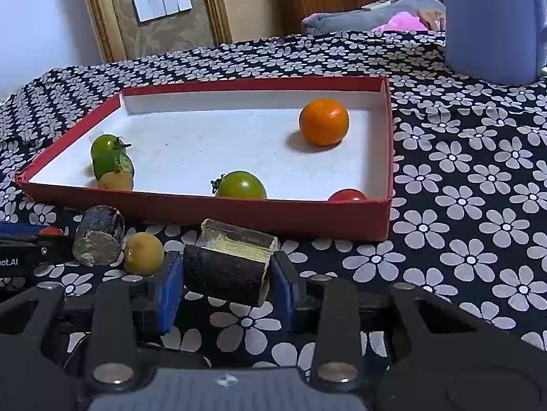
Operator: A person faces the camera. To push the orange at (324, 120) toward the yellow fruit at (142, 249), which way should they slide it, their left or right?
(a) right
(b) left
Robot: a
Operator: If my eyes are on the orange at (324, 120) and I'm where the camera is, should I glance right or left to spot the yellow fruit at (142, 249)?
(a) right
(b) left
Robot: b
Operator: To get the red tray at (191, 134) out of the picture by the shortest sideways route, do I slide it left or right?
(a) left
(b) right
Robot: a
